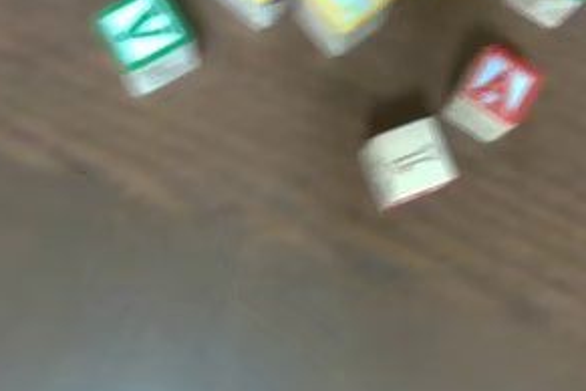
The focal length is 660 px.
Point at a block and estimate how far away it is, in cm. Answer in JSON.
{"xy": [145, 31], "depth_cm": 27.7}
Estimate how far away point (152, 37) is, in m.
0.277
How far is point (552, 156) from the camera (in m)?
0.331
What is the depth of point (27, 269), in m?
0.296
